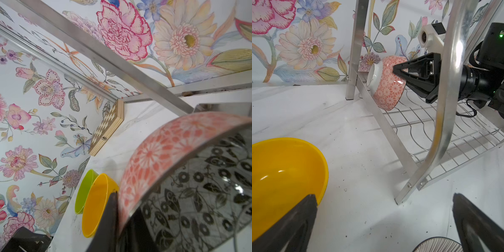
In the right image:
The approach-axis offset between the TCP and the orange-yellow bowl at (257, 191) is 2.4 in.
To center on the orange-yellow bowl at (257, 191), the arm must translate left.
